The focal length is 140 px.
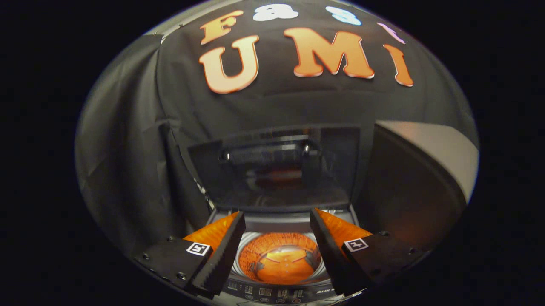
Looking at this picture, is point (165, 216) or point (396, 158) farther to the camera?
point (165, 216)

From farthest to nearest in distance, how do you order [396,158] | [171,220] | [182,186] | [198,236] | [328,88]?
[182,186] > [171,220] > [328,88] > [396,158] > [198,236]

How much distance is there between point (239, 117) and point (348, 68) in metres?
0.578

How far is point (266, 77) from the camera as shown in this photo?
0.508 metres

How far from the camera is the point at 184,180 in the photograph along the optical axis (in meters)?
0.726

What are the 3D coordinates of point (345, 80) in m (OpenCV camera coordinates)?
(0.295, -0.387, 0.453)

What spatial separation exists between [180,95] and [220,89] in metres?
0.273

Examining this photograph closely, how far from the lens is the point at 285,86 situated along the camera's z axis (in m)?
0.520

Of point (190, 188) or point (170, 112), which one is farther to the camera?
point (190, 188)

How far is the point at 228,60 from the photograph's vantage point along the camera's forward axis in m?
0.476

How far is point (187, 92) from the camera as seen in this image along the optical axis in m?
0.583

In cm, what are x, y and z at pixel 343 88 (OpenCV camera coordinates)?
(28.7, -34.7, 47.5)

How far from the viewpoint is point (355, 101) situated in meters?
0.495

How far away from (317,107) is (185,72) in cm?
76.4

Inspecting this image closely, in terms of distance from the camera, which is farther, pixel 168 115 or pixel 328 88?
pixel 168 115

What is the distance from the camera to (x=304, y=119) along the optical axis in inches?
23.04

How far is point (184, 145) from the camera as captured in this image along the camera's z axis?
68.0cm

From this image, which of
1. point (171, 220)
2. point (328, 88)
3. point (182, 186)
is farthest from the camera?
point (182, 186)

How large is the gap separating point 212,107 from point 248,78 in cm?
25.7

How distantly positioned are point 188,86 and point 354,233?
35.77 inches

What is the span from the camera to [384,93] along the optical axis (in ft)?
1.426

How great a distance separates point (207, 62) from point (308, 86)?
1.772 feet

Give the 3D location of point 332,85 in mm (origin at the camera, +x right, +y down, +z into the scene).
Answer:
(237, -357, 479)
